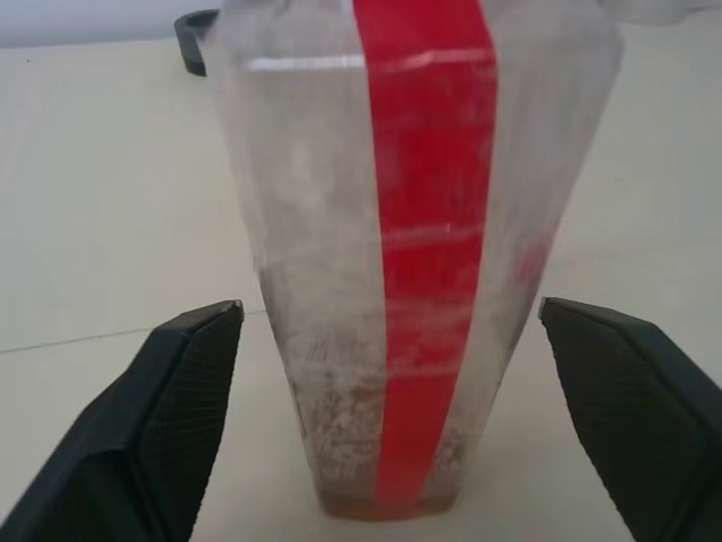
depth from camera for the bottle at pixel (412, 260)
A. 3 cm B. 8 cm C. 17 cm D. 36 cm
B. 8 cm
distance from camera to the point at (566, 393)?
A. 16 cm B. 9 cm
B. 9 cm
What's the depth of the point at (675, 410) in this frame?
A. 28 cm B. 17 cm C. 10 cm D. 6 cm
D. 6 cm
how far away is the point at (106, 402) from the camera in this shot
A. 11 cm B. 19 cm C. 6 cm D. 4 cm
C. 6 cm
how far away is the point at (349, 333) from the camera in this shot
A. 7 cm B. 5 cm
A. 7 cm
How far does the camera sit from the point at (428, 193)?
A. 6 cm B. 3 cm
A. 6 cm
